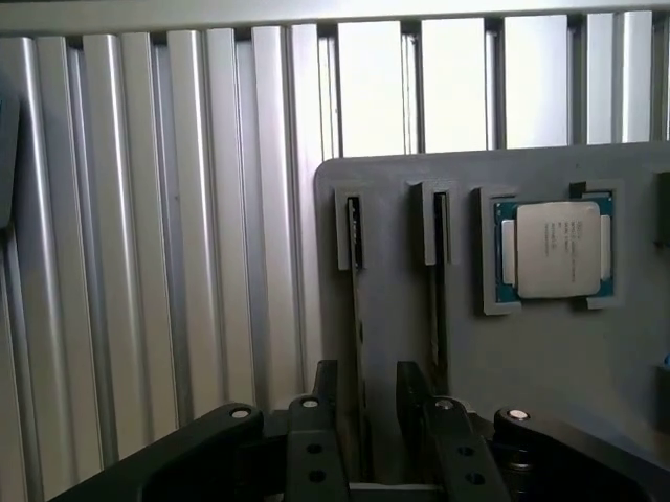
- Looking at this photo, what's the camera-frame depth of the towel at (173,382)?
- No towel visible
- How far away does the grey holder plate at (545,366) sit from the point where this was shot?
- 19.8 cm
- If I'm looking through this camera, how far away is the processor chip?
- 18.0 cm
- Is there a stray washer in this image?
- No
